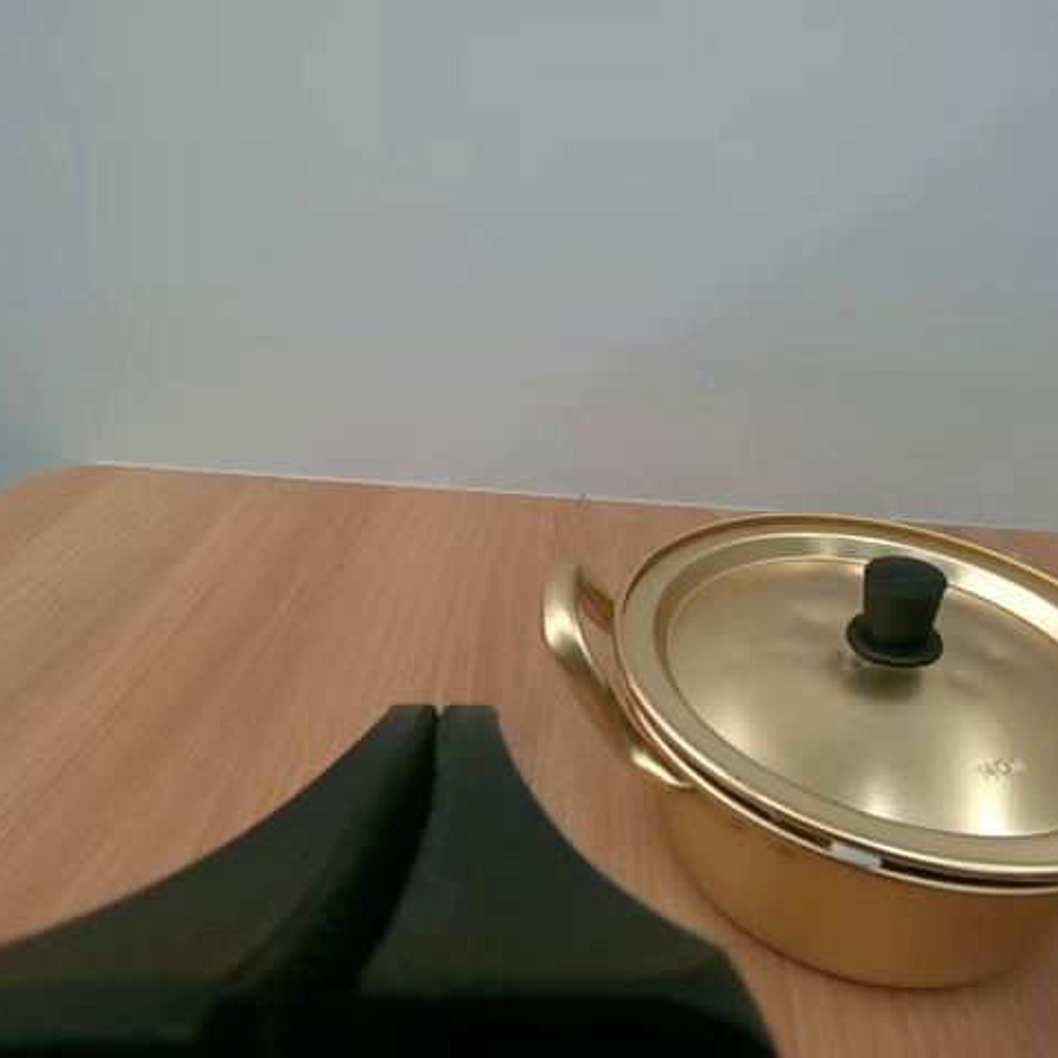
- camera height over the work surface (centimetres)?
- The camera is at 23.0 centimetres.
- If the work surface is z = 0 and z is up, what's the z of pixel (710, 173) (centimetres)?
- It's 18.0 centimetres up.
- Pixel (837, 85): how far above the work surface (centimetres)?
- It's 22.0 centimetres up.
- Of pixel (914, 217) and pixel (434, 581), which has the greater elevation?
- Pixel (914, 217) is higher.
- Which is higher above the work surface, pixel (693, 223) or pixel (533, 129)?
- Pixel (533, 129) is higher.
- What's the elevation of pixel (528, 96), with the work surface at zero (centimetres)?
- It's 21.0 centimetres up.
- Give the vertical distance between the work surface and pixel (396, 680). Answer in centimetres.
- Its height is 0.0 centimetres.
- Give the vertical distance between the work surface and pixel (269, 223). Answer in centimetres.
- It's 14.6 centimetres up.
